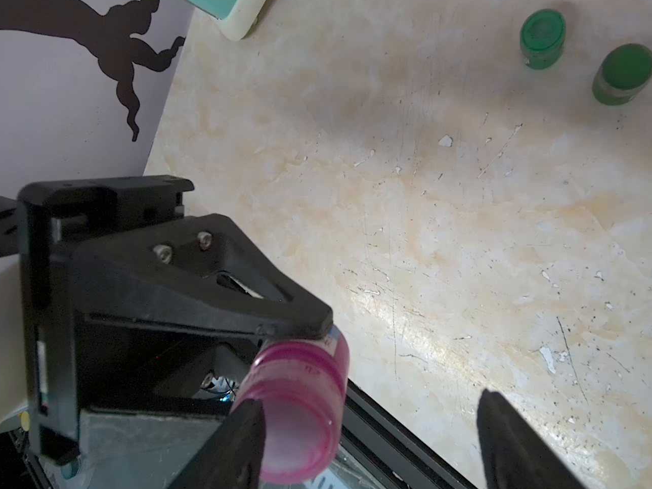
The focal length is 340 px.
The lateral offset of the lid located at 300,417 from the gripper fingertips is 20 millimetres to the left.
